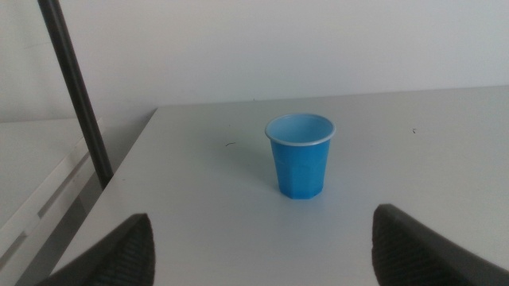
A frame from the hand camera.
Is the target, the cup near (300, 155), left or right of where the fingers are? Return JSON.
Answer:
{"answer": "right"}
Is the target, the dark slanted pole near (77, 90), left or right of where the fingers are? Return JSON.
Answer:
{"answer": "left"}
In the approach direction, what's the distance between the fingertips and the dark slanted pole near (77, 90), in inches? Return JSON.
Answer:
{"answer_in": 13.7}
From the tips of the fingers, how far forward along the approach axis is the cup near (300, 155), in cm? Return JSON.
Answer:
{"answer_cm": 22.4}
